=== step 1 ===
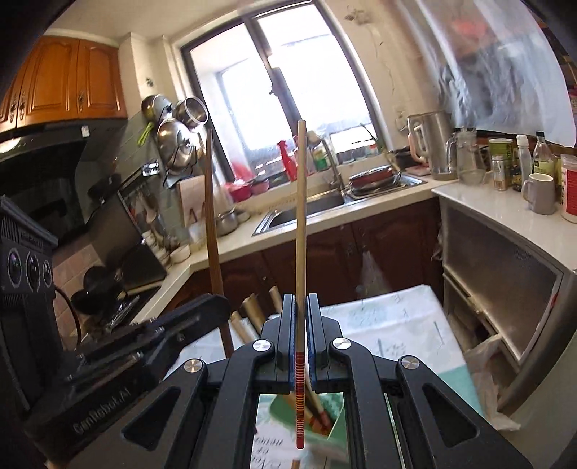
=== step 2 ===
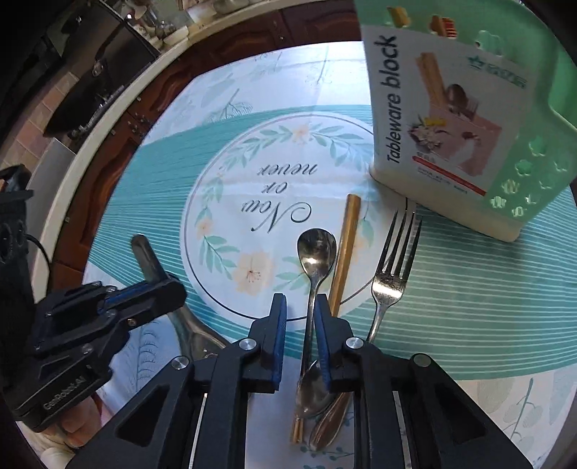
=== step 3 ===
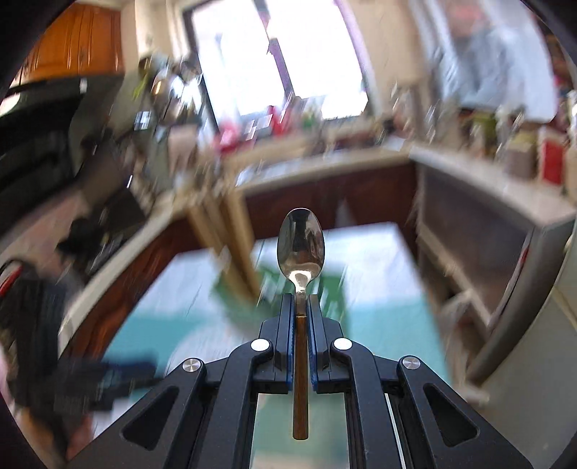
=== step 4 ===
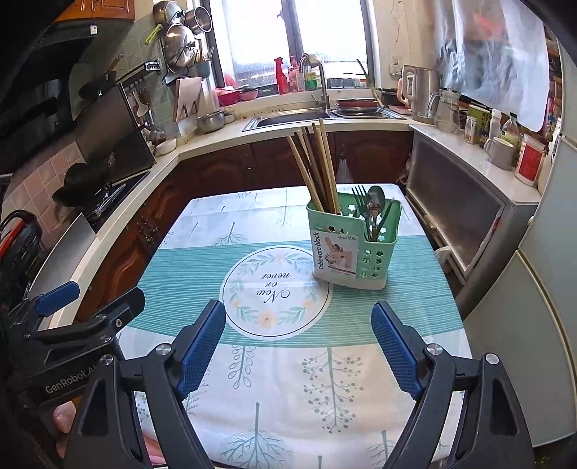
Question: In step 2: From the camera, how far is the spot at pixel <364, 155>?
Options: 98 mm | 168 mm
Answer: 168 mm

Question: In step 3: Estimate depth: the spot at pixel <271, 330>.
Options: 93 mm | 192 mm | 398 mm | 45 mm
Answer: 93 mm

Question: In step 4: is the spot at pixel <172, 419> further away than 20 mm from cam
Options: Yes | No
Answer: Yes

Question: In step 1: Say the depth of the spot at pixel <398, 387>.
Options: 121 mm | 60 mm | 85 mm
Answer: 60 mm

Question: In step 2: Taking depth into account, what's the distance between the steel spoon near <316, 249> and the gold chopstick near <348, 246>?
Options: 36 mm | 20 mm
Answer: 20 mm

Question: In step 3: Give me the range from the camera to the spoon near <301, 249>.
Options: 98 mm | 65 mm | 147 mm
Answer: 147 mm

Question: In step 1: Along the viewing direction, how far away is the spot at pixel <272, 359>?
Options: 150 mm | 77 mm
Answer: 77 mm

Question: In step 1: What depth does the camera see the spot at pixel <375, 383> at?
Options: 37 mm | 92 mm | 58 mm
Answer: 58 mm

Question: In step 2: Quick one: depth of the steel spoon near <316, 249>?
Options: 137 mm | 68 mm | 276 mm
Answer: 137 mm

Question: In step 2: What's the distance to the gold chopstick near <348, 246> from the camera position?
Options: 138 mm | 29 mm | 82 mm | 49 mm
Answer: 138 mm

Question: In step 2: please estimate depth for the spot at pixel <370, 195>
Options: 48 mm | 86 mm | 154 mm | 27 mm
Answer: 154 mm

